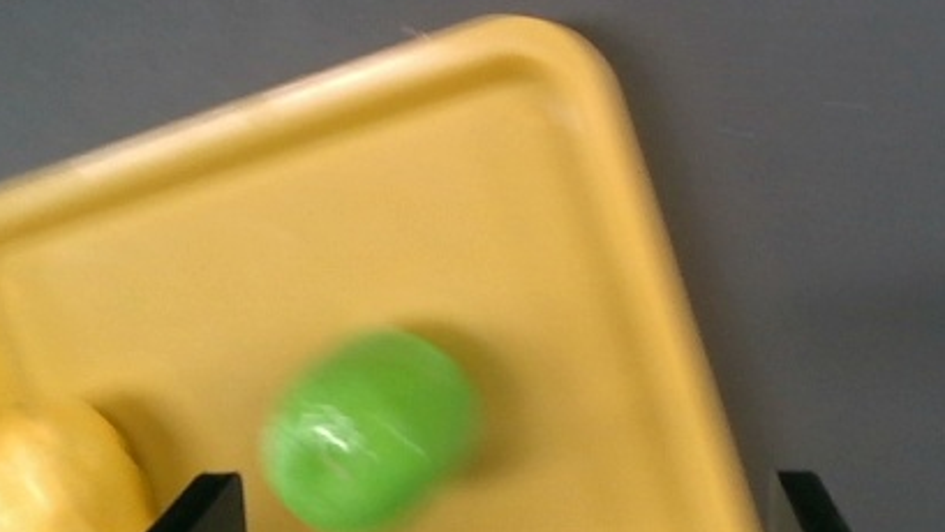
- How wide is the apple at pixel [370, 433], so I know how far to open the claw?
- Just about 7.9 centimeters.
- How far from the camera would you say the potato at pixel [47, 500] is?
- Somewhere near 34.9 centimeters.
- need distance the potato at pixel [47, 500] to the tray at pixel [590, 151]
- ~25.4 centimeters
